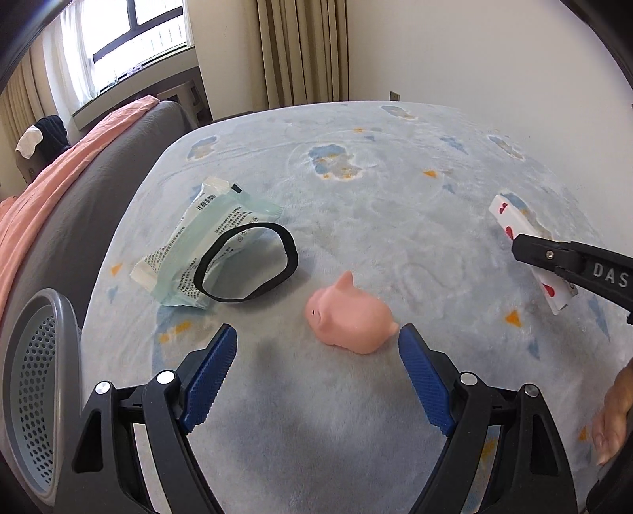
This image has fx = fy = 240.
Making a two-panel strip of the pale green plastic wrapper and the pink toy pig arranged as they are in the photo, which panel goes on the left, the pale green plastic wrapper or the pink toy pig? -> the pale green plastic wrapper
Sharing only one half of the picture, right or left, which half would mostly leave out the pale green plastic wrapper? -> right
